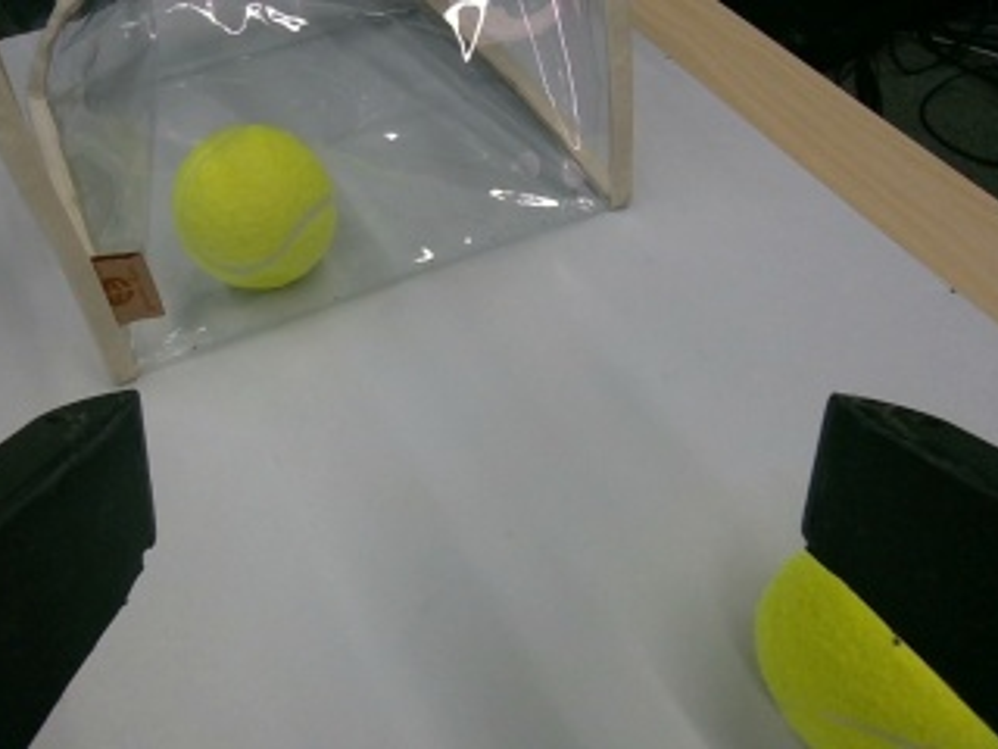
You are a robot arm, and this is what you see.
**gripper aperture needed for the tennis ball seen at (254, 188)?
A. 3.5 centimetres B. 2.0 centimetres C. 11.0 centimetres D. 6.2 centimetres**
D. 6.2 centimetres

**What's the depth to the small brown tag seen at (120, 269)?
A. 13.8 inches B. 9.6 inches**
B. 9.6 inches

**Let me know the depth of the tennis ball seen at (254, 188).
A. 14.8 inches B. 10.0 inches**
B. 10.0 inches

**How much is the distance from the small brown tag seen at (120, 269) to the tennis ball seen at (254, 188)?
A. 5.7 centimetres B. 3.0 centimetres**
A. 5.7 centimetres

